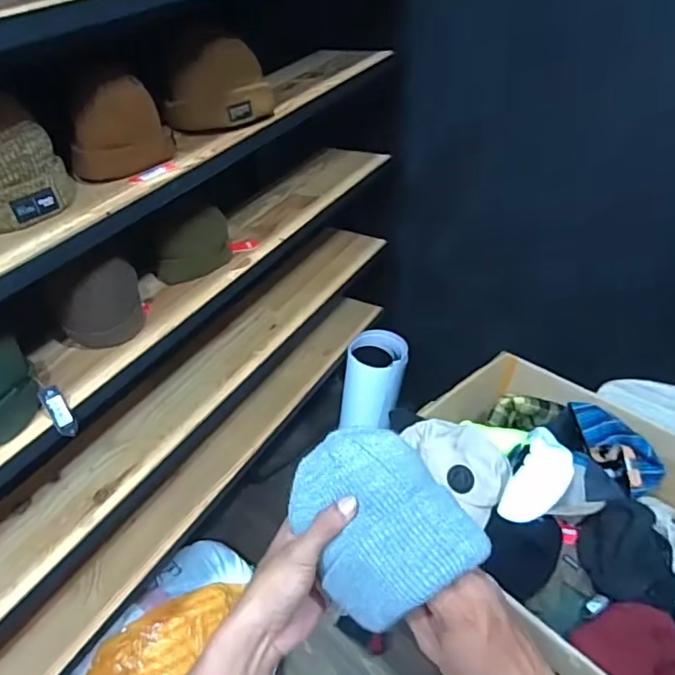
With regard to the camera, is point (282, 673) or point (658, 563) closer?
point (658, 563)

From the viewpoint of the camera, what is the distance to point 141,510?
3.479ft

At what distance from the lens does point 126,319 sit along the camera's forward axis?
794 mm

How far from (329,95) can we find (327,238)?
48.7cm

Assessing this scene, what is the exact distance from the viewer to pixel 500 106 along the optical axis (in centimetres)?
117.4

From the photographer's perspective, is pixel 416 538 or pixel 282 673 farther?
pixel 282 673

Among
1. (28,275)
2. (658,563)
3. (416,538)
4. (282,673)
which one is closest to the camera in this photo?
(416,538)

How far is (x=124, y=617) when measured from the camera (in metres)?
1.12

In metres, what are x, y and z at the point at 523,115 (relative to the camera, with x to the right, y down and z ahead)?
(0.371, -0.450, 1.152)

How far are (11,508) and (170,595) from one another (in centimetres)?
50.0

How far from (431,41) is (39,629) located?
4.663 feet

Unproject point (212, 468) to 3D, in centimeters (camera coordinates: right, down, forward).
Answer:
(-28.3, 29.6, 115.7)

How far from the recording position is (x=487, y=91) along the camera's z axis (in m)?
1.18

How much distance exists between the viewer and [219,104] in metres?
0.85

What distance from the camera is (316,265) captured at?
1360 mm

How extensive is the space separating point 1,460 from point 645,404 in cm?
113.6

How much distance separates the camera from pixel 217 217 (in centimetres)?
95.6

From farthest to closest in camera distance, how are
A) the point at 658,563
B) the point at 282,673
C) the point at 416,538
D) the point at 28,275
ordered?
the point at 282,673, the point at 658,563, the point at 28,275, the point at 416,538

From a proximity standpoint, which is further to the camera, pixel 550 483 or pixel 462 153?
pixel 462 153

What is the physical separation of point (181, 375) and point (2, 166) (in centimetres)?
57.3

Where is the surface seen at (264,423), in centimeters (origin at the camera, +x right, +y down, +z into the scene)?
(-18.3, 21.4, 128.9)

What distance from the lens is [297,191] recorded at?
1248mm

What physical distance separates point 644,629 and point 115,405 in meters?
0.95
